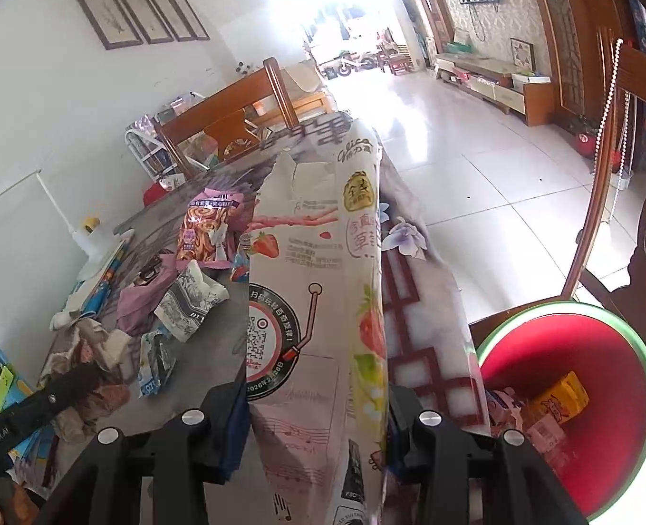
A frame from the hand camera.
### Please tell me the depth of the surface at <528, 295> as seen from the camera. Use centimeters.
I'd estimate 92.9 cm.

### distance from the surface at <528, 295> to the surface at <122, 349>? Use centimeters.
Best guess: 121.6 cm.

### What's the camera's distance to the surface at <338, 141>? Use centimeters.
It's roughly 53.5 cm from the lens.

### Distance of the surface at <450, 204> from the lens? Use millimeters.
About 1435 mm from the camera.

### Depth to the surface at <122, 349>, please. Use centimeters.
Around 14.9 cm.

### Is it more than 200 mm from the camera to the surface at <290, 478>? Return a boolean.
false

